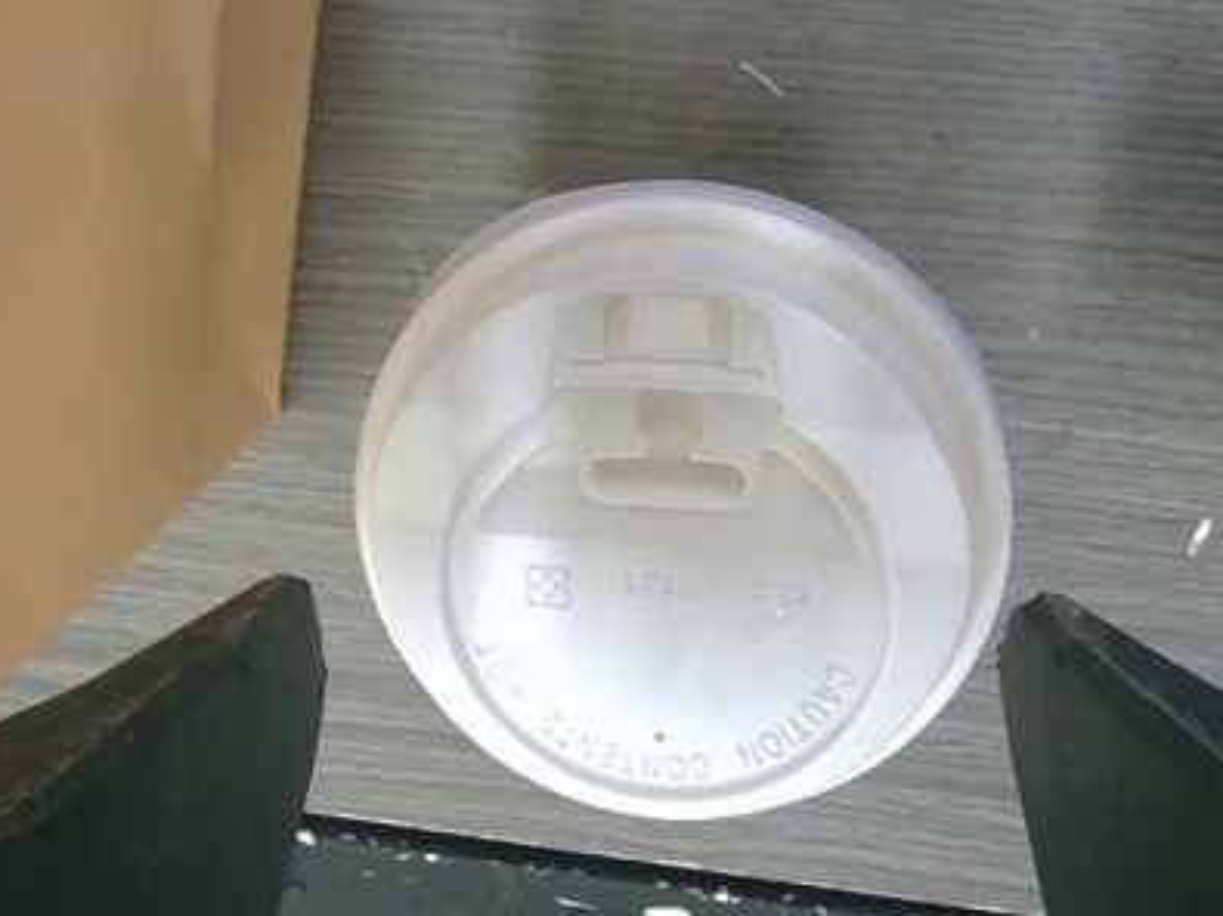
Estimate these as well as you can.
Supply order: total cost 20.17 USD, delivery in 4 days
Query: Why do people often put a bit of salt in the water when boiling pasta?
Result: Salt seasons the pasta as it cooks, so it tastes better.
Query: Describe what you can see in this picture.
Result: A round white plastic cup lid sits between two dark gripper fingers, seen from above. Part of a tan, paper-like object is at the upper left. There are some small white specks and scraps around the scene.
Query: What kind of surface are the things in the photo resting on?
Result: A grey, wood-grain surface
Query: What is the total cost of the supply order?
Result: The total cost of the supply order is 20.17 USD.
Query: What width must the gripper clear to close on the white lid at (682, 543)? [centimetres] A rough figure will do. Answer in JSON.
Result: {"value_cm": 8}
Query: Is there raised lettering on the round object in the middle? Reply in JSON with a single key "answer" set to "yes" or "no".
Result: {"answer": "yes"}
